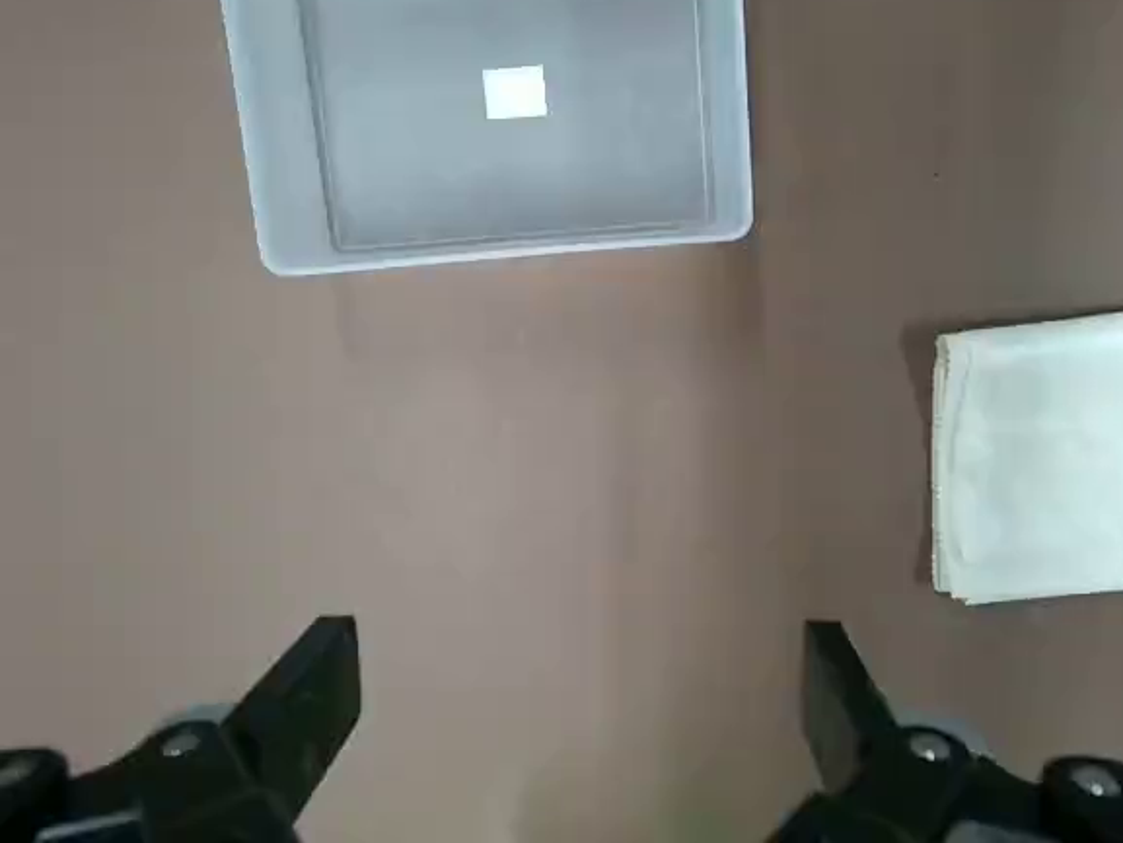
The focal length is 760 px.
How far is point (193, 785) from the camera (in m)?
0.09
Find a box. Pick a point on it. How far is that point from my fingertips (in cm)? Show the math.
Where the fingertips would meet: at (586, 631), depth: about 15.6 cm
Box: at (489, 94), depth: about 57.1 cm
Forward = object depth - fingertip depth = 57.1 - 15.6 = 41.5 cm
Right of the fingertips: about -9.5 cm
Down from the fingertips: about -27.2 cm
Total distance = sqrt(forward^2 + right^2 + down^2) = sqrt(41.5^2 + (-9.5)^2 + (-27.2)^2) = 50.5 cm
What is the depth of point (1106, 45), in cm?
57.4
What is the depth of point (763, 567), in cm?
64.3
